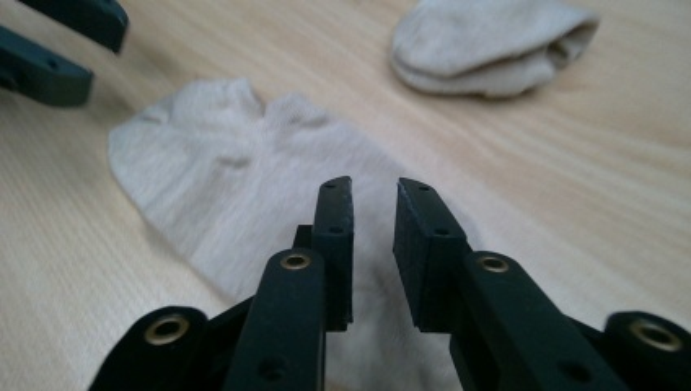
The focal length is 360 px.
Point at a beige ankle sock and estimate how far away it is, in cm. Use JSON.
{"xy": [488, 48], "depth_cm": 15.0}
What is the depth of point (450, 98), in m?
0.17
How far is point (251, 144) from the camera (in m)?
0.15
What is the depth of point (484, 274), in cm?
6.5
